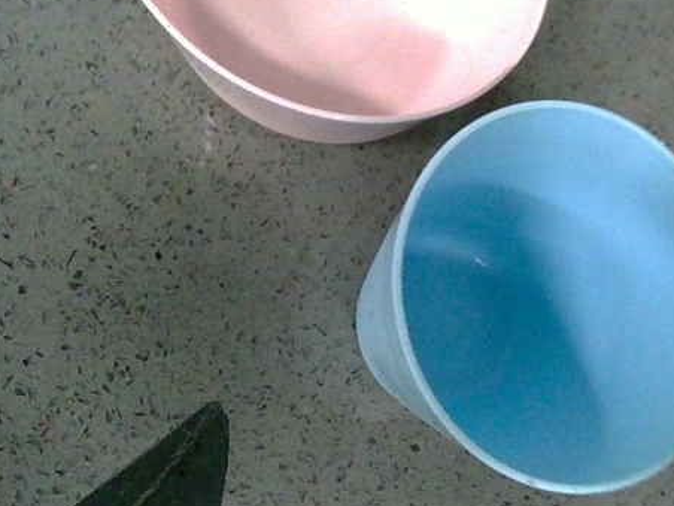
How much do the fingers need to go left or right to get in line with the pink bowl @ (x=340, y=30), in cm?
=> Left 3.5 centimetres.
Estimate the distance between the camera and the pink bowl. Measure in cm.
=> Roughly 19.2 centimetres.
Looking at the wrist camera feed, what's the up/down separation between the pink bowl and the gripper's pointing line, in cm?
=> Up 4.5 centimetres.
